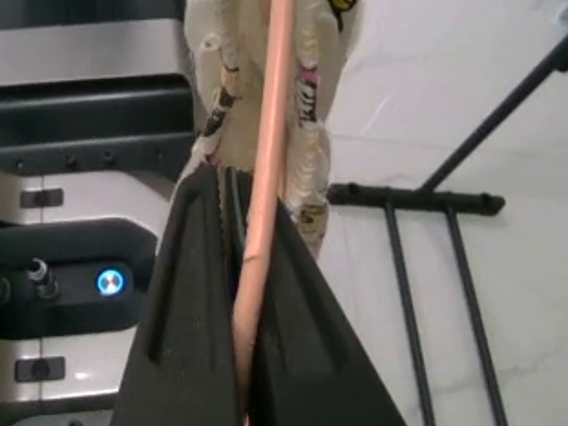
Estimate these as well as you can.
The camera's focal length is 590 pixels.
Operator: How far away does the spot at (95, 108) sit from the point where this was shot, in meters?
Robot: 0.384m
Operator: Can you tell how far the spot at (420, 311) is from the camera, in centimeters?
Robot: 123.9cm
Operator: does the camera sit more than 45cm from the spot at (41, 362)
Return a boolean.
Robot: false
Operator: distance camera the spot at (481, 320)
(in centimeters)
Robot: 126.1cm
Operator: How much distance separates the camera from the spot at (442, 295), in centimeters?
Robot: 127.2cm
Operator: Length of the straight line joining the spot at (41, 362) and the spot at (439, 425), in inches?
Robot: 38.6in
